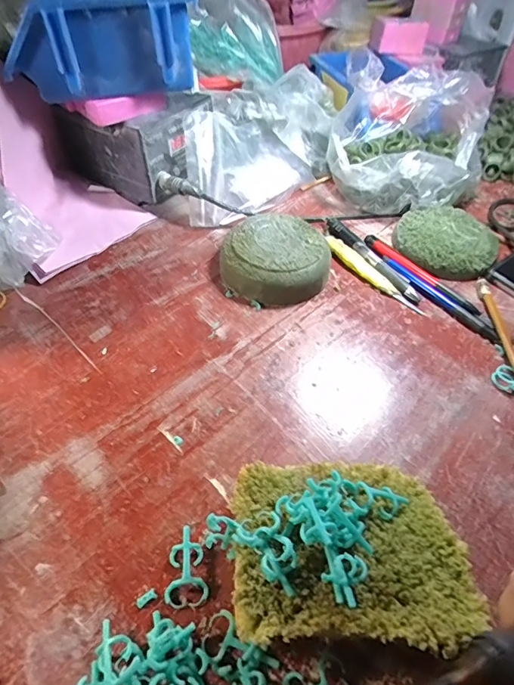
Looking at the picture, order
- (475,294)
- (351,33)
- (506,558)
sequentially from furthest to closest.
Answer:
(351,33) → (475,294) → (506,558)

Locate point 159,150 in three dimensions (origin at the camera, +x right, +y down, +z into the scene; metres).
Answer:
(-0.103, -0.202, 0.462)

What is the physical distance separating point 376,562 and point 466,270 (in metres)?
0.318

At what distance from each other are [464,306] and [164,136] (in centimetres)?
34.8

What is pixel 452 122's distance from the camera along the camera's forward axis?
0.582 metres

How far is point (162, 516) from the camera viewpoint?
0.282m

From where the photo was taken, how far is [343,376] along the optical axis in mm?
362

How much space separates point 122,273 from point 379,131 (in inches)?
14.64

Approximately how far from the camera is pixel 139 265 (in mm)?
438

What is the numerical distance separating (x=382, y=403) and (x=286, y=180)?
1.041 ft

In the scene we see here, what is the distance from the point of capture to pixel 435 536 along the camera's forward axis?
0.253 meters

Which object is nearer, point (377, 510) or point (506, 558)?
point (377, 510)

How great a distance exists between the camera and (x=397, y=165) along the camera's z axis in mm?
462

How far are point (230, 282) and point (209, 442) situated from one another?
0.545ft

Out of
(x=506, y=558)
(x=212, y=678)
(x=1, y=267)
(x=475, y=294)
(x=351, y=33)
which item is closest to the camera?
(x=212, y=678)

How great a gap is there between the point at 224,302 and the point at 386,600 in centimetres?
27.0

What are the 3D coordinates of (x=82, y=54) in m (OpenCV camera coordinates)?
(-0.157, -0.260, 0.394)

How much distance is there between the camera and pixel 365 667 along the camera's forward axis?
0.238m

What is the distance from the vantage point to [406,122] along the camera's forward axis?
1.851ft

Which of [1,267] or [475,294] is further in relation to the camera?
[475,294]

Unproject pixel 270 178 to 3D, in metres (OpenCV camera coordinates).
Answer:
(0.016, -0.200, 0.533)

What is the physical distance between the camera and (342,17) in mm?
660

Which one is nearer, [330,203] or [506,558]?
[506,558]
